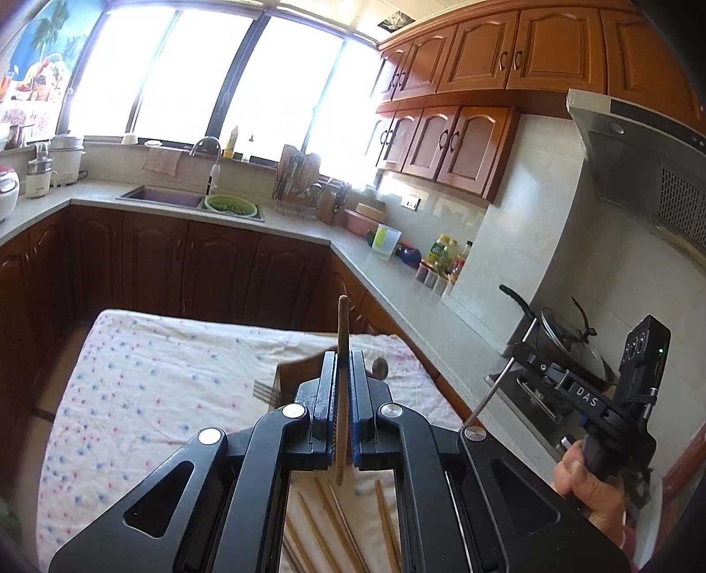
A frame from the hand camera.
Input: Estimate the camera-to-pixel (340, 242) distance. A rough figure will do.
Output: 1416 millimeters
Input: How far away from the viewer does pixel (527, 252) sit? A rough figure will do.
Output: 748 millimeters
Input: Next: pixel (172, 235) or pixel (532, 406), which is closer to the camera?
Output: Pixel (532, 406)
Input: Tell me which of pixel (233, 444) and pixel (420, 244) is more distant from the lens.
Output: Pixel (420, 244)
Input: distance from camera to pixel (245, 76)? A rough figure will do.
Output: 1371 millimeters
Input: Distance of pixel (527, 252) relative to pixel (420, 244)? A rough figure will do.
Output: 841 millimeters
